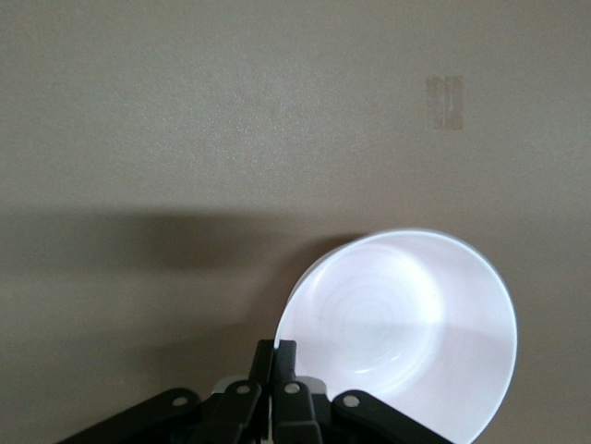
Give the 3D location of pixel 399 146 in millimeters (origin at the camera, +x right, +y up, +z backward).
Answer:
(51, 40, -181)

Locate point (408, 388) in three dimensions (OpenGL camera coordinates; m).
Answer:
(0.059, -0.087, -0.189)

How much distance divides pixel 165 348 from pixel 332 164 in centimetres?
12.0

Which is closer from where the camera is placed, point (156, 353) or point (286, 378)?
point (286, 378)

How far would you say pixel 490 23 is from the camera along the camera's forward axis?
0.182 m

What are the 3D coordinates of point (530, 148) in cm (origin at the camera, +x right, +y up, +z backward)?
(12.8, 4.3, -19.5)

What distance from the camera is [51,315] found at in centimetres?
15.8

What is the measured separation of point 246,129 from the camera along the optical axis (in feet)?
0.541

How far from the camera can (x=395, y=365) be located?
0.638ft

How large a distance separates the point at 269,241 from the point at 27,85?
0.395 ft

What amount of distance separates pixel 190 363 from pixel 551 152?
0.224 m

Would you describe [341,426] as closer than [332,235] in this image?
Yes

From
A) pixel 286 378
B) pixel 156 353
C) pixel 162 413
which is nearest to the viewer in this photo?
pixel 162 413

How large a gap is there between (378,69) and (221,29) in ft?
0.248

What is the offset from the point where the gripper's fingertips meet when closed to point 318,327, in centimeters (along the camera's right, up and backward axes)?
(2.1, 0.9, -2.3)

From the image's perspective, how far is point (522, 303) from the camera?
208mm

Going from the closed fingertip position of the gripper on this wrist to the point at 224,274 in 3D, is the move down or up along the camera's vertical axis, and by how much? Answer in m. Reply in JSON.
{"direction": "up", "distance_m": 0.039}

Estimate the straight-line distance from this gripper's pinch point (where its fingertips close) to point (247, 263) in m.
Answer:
0.048

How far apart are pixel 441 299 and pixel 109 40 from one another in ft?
0.649

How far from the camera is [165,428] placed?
0.102 meters

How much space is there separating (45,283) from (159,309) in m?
0.049

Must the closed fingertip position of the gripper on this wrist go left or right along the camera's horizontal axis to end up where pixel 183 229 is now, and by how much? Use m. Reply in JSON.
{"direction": "left", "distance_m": 0.043}

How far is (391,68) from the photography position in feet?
0.573

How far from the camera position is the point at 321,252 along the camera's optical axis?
18.2cm

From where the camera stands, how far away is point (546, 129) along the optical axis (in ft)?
0.642

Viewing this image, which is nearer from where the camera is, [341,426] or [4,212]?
[341,426]

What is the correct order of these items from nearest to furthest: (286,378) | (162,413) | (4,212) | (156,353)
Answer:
1. (162,413)
2. (286,378)
3. (4,212)
4. (156,353)
